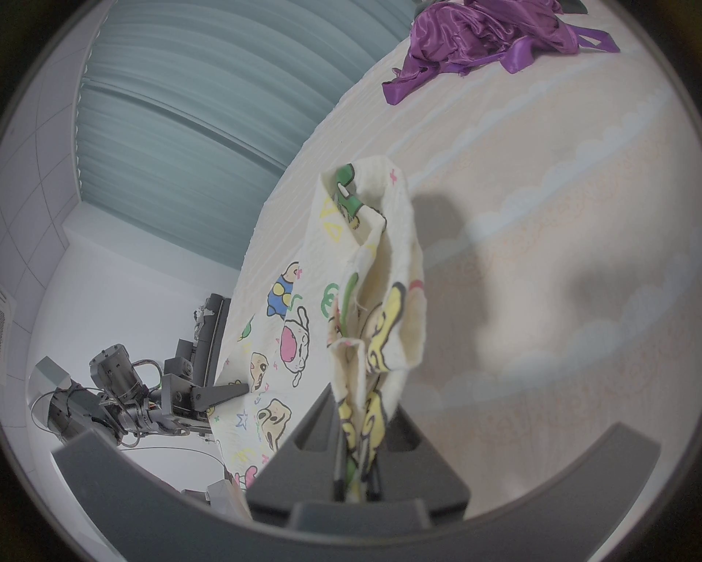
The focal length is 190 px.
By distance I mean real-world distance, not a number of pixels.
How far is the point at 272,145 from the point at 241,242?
1.16m

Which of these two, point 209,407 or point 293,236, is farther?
point 293,236

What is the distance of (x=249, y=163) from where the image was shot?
1.25m

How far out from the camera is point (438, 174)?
12.3 cm

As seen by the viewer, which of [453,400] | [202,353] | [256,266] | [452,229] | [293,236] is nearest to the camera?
[453,400]

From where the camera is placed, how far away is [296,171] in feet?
2.18

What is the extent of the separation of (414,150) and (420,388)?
193 millimetres

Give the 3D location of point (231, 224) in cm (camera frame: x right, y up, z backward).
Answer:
(-121.9, 59.1, -170.9)

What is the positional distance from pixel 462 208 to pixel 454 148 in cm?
6.2

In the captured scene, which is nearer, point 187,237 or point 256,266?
point 256,266

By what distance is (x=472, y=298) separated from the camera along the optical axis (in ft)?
0.27

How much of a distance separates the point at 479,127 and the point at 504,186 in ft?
0.22

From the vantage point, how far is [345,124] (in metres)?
0.40

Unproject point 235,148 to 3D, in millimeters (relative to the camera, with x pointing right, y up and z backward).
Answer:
(-880, 1021, -1122)

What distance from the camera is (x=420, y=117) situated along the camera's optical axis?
0.16 meters

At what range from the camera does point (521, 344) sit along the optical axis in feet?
0.20

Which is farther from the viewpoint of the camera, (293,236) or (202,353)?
(202,353)

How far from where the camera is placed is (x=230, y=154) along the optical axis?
115.6 centimetres

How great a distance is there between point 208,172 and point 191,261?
1.20 meters

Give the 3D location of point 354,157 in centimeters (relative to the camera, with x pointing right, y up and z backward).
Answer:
(0.7, 18.8, -25.6)

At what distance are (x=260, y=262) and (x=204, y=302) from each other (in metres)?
2.30

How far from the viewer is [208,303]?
1.93m

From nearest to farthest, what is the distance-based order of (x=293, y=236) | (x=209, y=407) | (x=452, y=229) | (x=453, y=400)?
(x=453, y=400) < (x=452, y=229) < (x=209, y=407) < (x=293, y=236)
